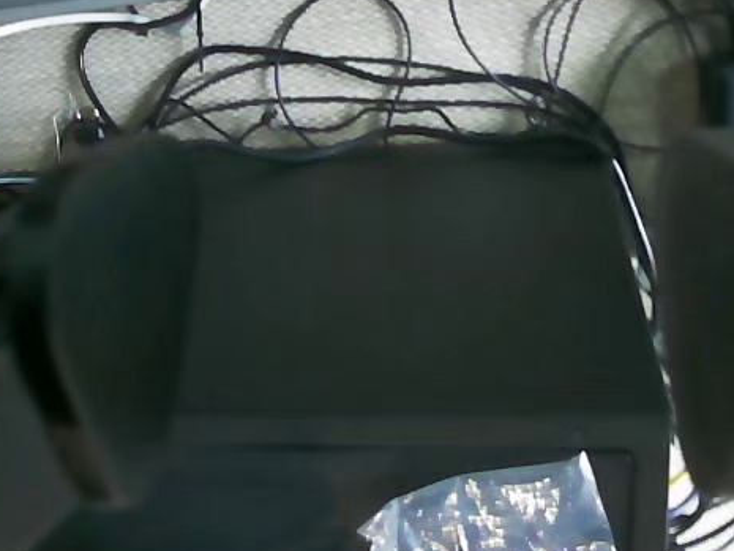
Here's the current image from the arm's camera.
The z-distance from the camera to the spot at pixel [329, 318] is 392 mm.
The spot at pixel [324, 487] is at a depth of 353 mm.
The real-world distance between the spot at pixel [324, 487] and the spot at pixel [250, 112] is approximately 258 mm.
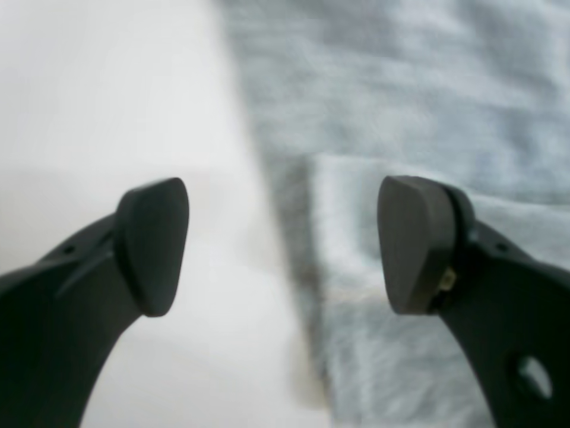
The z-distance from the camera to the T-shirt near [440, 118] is 169 mm.
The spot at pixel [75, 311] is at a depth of 68 mm.
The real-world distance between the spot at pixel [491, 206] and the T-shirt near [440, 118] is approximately 53 mm.
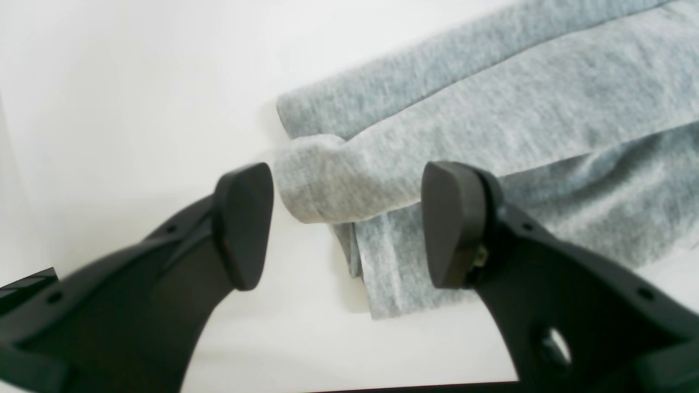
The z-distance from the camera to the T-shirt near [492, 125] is 137 mm.
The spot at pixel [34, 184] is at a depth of 288 mm.
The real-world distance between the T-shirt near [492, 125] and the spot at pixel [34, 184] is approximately 410 mm.
